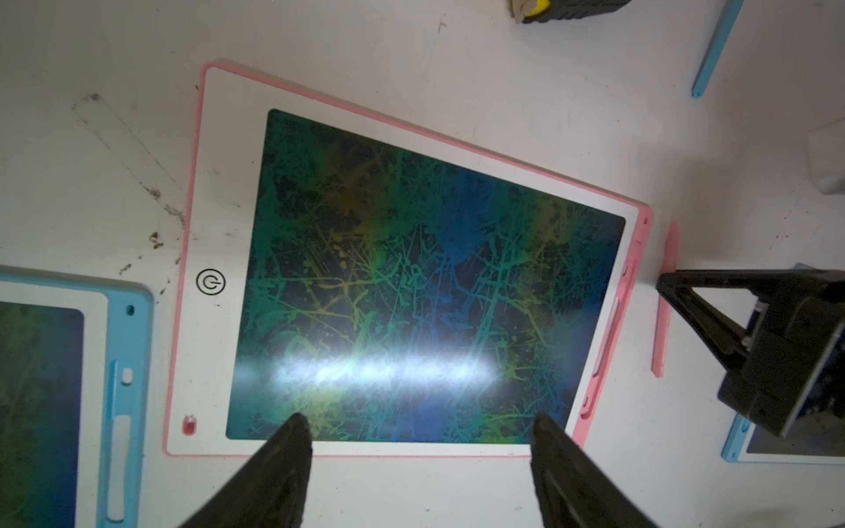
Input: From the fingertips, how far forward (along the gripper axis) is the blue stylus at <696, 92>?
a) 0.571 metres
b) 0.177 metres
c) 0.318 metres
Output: b)
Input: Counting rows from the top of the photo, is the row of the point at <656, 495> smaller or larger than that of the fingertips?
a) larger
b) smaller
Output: a)
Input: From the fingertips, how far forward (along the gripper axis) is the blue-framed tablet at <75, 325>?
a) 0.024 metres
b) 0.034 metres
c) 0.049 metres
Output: c)
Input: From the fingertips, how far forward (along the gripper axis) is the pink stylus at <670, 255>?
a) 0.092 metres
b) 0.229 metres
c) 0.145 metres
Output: c)
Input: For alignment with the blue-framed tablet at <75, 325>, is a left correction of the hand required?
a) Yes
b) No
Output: a)
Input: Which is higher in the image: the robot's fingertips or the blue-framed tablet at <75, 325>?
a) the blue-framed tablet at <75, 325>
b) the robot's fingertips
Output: a)
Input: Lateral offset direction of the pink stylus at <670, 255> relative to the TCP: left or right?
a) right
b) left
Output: a)
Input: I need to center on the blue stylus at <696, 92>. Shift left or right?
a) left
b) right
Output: b)
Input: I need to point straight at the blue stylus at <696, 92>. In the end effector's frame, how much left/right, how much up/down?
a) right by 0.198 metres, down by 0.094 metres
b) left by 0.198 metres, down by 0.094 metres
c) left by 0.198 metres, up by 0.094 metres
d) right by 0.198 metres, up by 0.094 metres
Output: d)
